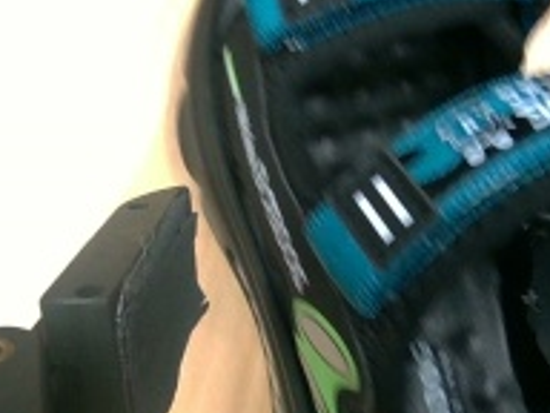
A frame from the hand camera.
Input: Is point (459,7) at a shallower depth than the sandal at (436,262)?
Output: No.
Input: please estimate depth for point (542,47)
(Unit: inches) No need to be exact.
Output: ~7in.
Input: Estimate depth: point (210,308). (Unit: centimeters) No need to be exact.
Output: ~16cm.
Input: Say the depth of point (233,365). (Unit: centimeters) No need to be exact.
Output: ~16cm.
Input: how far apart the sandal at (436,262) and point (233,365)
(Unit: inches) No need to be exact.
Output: ~3in.
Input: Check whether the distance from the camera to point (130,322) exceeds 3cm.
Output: Yes.
